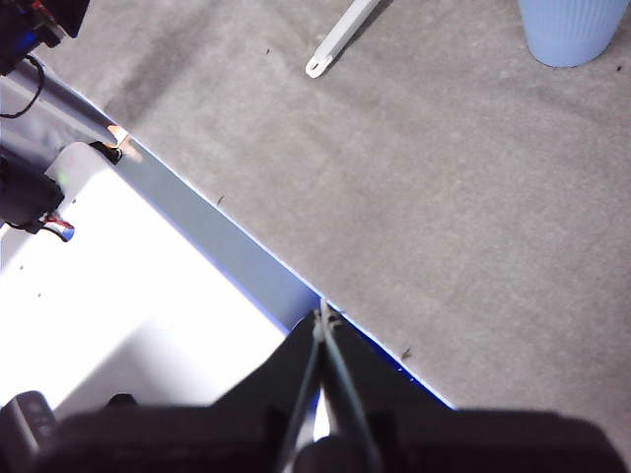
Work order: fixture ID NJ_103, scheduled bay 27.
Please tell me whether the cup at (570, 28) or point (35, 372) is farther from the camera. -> point (35, 372)
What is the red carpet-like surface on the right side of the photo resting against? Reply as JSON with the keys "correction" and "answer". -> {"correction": "The surface on the right is grey-brown, not red.", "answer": "Its edge runs along a bluish strip beside a bright white area."}
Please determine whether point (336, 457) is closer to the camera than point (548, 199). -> yes
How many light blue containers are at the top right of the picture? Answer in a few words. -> Just one
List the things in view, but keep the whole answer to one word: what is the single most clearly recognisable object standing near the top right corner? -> Cup
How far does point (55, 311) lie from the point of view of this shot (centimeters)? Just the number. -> 44.1
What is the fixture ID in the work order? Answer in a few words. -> NJ_103
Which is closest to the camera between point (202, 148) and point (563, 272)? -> point (563, 272)
